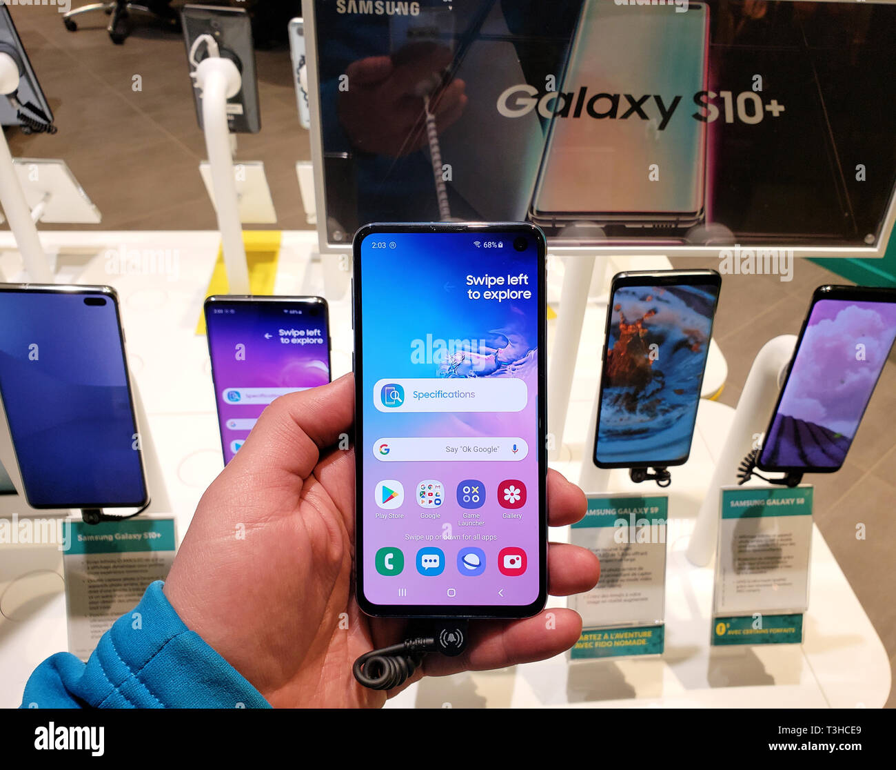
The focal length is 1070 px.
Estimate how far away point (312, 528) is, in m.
0.51
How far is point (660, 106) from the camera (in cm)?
54.2
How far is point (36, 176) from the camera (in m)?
0.78
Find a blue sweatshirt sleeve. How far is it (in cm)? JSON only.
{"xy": [143, 667], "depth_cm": 45.8}
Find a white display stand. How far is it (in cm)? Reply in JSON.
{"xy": [221, 163], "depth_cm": 70.4}
